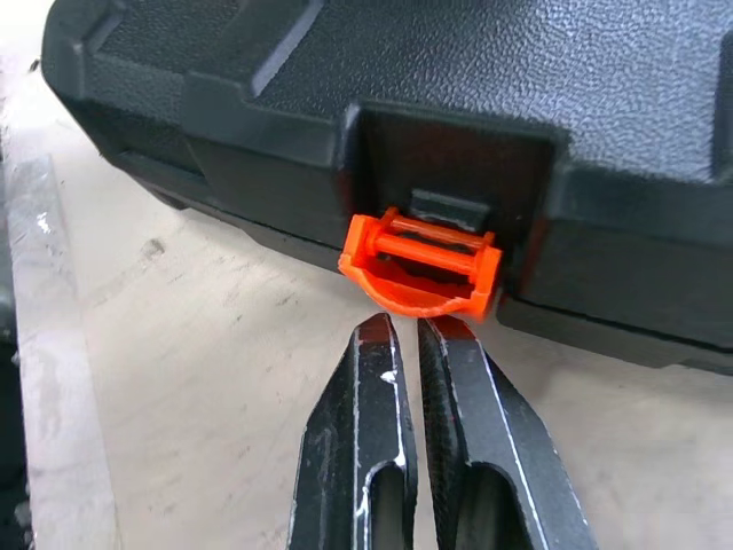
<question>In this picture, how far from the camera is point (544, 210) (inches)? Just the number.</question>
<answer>2.7</answer>
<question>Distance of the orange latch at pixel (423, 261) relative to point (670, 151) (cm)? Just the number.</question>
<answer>4.1</answer>
